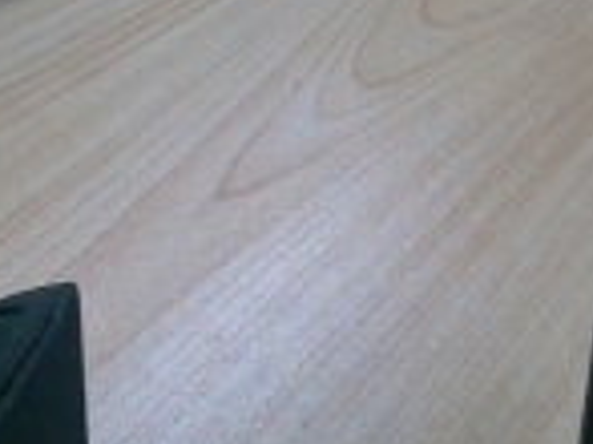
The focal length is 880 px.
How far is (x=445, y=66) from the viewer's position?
20.2cm

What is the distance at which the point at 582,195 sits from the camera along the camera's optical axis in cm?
17.5

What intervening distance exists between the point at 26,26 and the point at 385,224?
0.324 feet

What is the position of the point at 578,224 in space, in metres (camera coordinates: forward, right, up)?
(0.169, 0.053, -0.001)

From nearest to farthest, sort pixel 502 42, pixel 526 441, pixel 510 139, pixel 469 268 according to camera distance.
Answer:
pixel 526 441 → pixel 469 268 → pixel 510 139 → pixel 502 42

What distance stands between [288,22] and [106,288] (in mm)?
89

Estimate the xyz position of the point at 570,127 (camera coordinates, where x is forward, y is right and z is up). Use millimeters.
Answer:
(190, 58, 20)

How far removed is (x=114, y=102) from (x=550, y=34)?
10.3 cm

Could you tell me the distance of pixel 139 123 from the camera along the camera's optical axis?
0.598 feet

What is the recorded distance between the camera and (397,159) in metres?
0.179

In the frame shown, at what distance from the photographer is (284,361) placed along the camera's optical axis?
0.468ft

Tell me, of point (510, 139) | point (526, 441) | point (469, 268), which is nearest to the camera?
point (526, 441)

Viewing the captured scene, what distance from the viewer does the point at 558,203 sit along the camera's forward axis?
173 mm

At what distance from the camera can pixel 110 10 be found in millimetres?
210

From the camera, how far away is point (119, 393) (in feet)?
0.447

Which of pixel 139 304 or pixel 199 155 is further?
pixel 199 155

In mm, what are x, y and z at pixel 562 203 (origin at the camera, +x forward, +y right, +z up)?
(173, 51, 3)

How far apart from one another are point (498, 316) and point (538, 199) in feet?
0.105

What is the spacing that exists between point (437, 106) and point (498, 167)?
2.1cm

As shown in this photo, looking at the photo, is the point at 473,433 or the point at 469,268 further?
the point at 469,268

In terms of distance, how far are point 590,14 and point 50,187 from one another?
0.448 ft

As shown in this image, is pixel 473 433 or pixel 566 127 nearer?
pixel 473 433

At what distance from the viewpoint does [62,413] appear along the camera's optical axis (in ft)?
0.295
